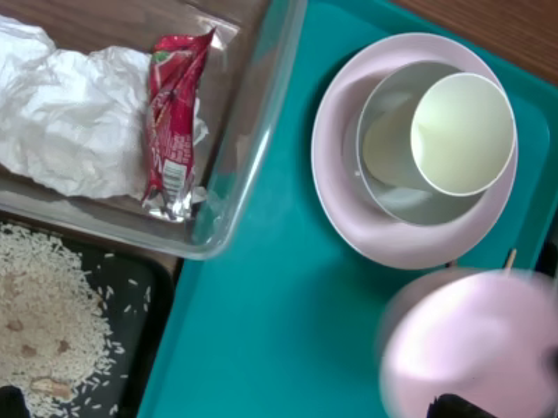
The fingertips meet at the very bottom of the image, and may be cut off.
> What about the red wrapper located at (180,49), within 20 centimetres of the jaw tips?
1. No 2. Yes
1. No
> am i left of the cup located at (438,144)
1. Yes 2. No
1. Yes
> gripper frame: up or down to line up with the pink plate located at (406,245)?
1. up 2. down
2. down
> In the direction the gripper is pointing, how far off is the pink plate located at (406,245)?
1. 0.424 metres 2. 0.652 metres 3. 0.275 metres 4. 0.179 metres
3. 0.275 metres
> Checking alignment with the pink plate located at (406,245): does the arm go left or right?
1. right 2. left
1. right
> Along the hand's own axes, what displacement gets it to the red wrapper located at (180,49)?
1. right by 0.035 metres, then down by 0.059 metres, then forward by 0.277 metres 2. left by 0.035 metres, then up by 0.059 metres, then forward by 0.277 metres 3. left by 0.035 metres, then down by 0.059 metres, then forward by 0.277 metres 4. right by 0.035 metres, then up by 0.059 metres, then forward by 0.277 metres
2. left by 0.035 metres, then up by 0.059 metres, then forward by 0.277 metres
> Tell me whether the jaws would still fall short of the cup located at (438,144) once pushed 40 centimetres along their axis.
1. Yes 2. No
2. No
